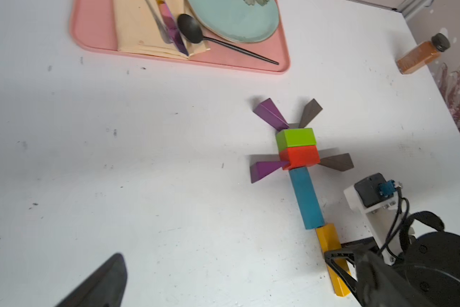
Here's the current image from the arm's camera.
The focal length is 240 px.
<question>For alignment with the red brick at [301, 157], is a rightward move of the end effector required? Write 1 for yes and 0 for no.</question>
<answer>1</answer>
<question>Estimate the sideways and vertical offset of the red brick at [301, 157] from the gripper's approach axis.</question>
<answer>right: 0.100 m, down: 0.132 m</answer>
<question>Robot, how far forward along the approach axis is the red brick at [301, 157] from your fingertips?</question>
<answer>0.270 m</answer>
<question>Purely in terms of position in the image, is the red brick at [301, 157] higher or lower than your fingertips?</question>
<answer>higher</answer>
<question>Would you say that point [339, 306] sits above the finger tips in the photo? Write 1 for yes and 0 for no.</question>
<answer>0</answer>
